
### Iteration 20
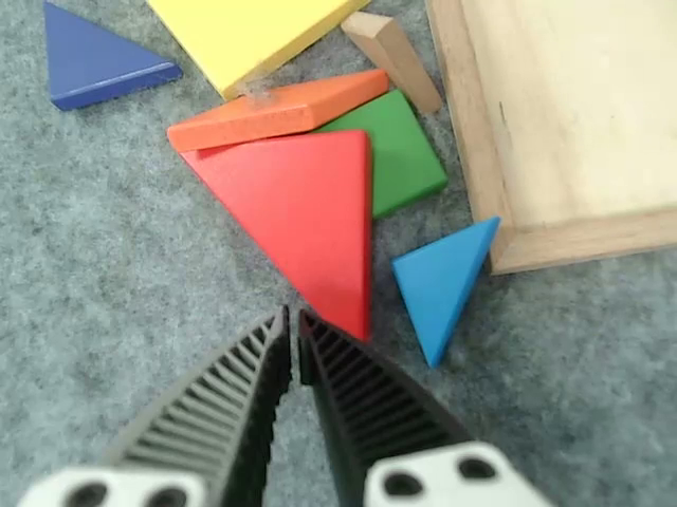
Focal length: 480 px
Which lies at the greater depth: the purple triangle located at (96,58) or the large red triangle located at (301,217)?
The purple triangle.
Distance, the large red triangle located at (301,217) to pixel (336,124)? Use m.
Approximately 0.034 metres.

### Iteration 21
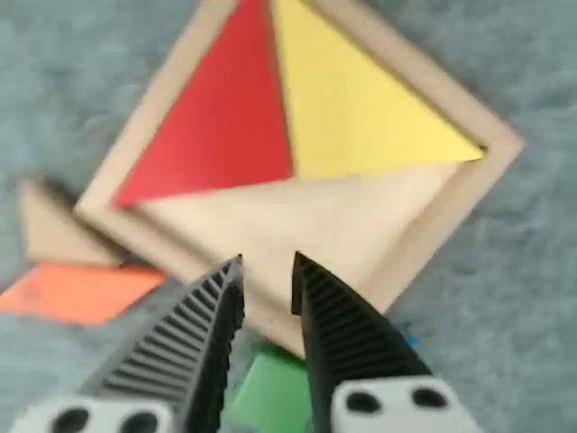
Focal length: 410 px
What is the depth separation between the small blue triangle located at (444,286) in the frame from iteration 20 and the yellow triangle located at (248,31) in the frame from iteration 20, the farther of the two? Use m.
Approximately 0.032 metres.
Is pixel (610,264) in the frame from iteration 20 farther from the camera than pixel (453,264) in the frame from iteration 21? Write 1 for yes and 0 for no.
0
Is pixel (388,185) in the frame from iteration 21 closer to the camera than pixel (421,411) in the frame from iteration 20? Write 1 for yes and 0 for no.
0
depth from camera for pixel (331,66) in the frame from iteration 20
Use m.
Approximately 0.167 metres.
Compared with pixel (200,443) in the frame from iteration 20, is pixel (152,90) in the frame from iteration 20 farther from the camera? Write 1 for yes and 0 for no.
1
